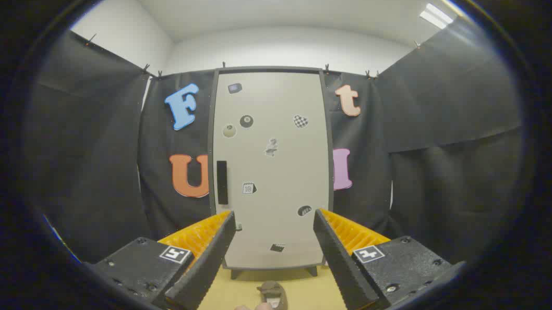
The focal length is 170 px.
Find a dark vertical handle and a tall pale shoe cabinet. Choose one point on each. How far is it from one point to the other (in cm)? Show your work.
Dark vertical handle: pixel (222, 182), depth ≈ 46.8 cm
Tall pale shoe cabinet: pixel (272, 169), depth ≈ 49.0 cm
Offset in the image plane ≈ 14.9 cm
Depth offset = 49.0 − 46.8 = 2.2 cm
Straight-line distance = √(offset in the image plane² + depth offset²) = √(14.9² + 2.2²) = 15.1 cm
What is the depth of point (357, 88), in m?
1.20
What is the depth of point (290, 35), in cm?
165.1
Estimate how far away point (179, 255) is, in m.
0.06
